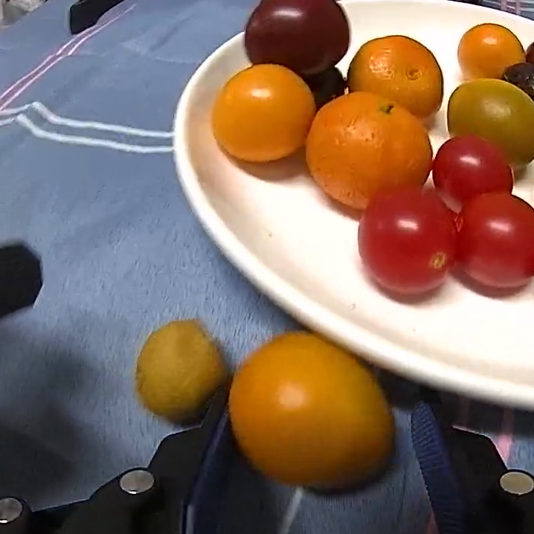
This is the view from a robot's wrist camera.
Counting pixel columns from the left edge, does the orange fruit seen at (310, 419) sit in a lower-numbered column than the yellow fruit seen at (179, 368)?
Answer: No.
If the camera were level and pointing due south, would the yellow fruit seen at (179, 368) be toward the west or east?
Answer: East.
